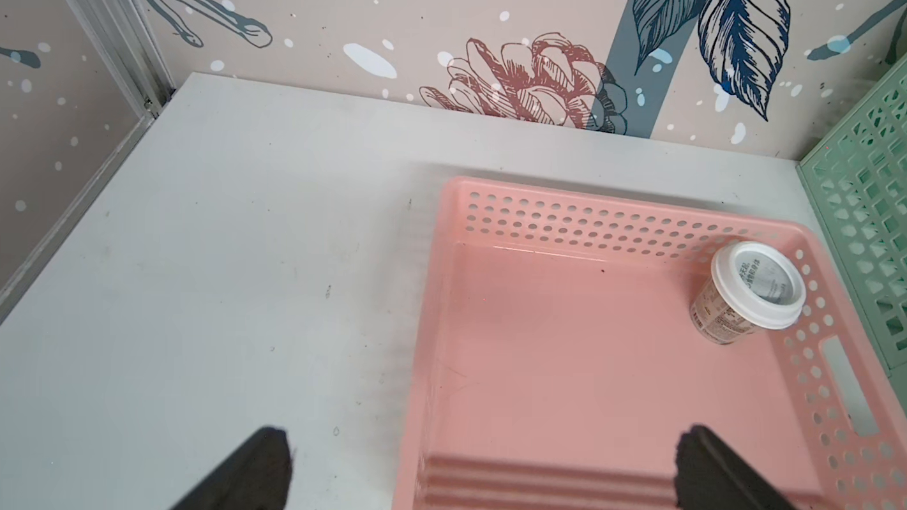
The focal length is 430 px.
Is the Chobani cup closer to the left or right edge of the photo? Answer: Right
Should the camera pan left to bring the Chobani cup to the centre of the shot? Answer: No
